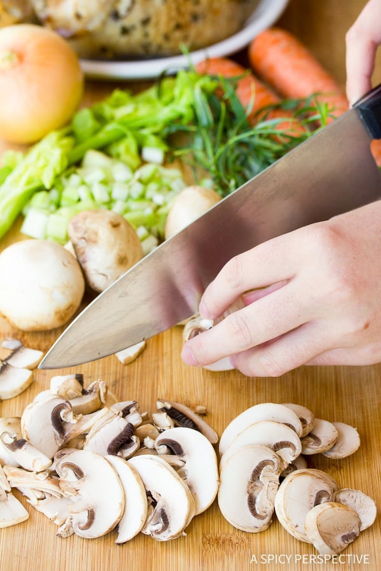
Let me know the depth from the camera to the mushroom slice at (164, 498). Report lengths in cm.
48.5 cm from the camera.

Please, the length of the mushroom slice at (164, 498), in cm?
I make the mushroom slice at (164, 498) about 4.7 cm.

